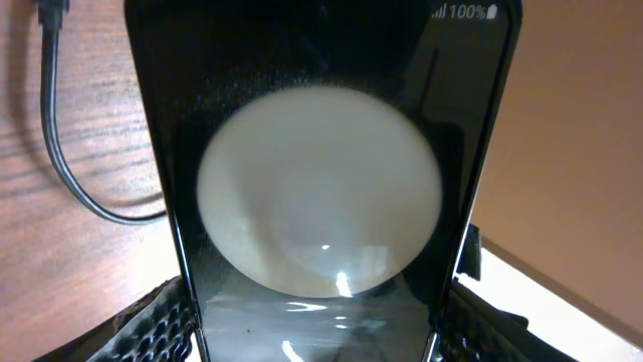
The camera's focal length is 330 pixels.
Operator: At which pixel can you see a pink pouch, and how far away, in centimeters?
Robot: pink pouch not visible
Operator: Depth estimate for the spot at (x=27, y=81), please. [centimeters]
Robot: 12.8 centimetres
